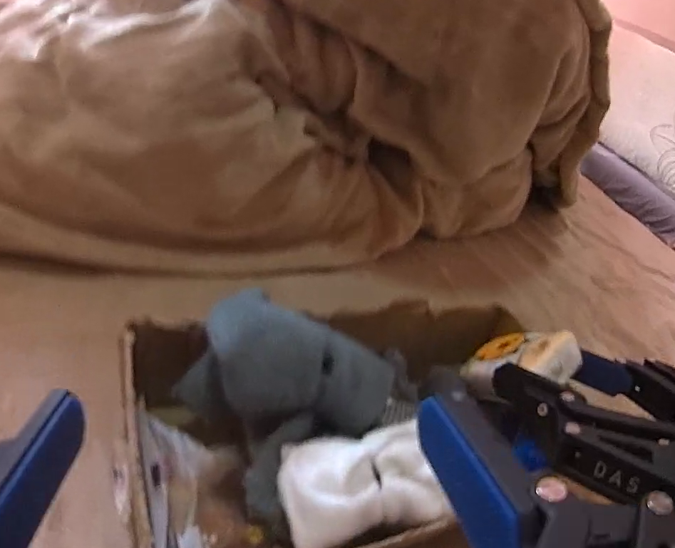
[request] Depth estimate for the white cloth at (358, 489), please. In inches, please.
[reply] 6.3 inches
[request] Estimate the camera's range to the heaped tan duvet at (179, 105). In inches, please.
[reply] 10.9 inches
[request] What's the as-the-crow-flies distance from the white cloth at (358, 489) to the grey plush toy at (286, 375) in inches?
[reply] 2.2 inches
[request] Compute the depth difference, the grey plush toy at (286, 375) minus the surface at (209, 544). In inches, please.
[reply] 1.9 inches
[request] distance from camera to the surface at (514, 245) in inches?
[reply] 22.1 inches
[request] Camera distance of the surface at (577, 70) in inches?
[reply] 13.3 inches
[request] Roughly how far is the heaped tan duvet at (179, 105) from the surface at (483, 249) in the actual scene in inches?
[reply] 15.3 inches
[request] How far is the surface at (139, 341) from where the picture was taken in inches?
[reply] 7.5 inches
